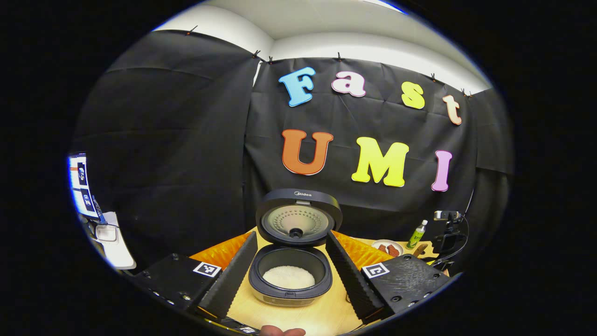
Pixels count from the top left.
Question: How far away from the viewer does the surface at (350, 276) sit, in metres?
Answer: 0.068 m

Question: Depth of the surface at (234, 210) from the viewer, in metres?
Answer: 0.898 m

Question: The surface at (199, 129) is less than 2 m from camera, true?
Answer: Yes

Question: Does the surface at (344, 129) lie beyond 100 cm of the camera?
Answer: No

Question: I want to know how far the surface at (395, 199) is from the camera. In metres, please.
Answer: 0.723 m

